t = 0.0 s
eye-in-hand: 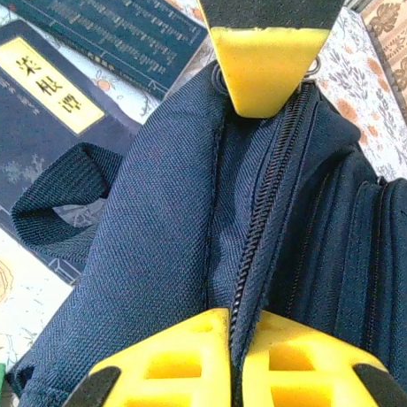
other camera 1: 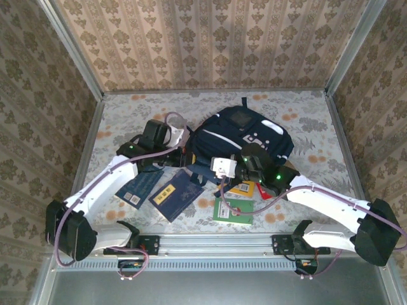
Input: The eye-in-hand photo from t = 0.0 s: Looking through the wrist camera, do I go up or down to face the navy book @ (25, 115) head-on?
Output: up
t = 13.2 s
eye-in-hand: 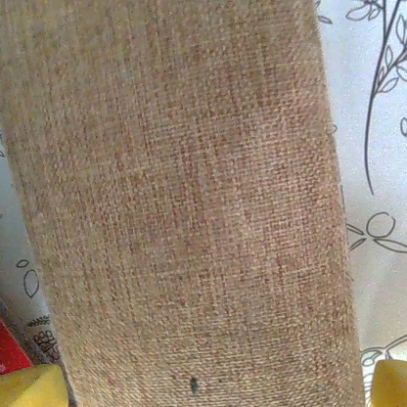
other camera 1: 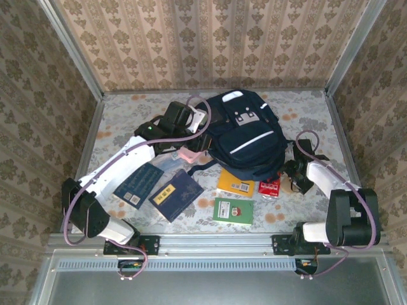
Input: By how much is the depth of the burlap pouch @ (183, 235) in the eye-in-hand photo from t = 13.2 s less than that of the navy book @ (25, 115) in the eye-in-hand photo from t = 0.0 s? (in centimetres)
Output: 18.6cm
